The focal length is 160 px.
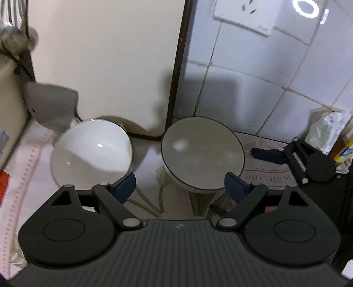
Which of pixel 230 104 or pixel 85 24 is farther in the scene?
pixel 230 104

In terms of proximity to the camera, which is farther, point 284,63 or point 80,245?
point 284,63

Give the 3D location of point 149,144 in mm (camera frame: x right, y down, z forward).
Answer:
(-48, 14, 278)

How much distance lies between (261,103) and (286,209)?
0.26 metres

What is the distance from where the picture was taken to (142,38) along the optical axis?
173 millimetres

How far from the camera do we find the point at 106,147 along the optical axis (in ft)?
0.77

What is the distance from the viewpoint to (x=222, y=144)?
0.811 ft

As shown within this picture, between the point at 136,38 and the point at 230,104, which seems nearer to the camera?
the point at 136,38

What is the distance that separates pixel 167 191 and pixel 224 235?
0.619ft

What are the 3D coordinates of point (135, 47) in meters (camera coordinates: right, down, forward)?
(-0.054, -0.112, 0.182)

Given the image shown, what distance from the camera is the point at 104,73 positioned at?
0.681ft

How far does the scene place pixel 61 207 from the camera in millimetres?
60

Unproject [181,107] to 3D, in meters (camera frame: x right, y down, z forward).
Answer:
(0.007, -0.055, 0.307)

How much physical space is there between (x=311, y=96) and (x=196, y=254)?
0.35 m

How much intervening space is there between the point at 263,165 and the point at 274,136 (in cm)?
9.3

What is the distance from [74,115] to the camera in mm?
250

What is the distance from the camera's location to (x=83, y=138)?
21.5 cm

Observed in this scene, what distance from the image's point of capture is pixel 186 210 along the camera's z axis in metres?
0.22

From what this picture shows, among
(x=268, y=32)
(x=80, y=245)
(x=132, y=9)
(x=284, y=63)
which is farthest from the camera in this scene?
(x=284, y=63)

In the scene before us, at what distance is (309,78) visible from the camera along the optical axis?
0.21 meters

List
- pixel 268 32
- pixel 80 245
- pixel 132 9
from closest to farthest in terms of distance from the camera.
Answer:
1. pixel 80 245
2. pixel 132 9
3. pixel 268 32

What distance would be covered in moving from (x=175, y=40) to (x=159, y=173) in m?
0.19

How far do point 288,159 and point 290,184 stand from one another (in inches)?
5.81
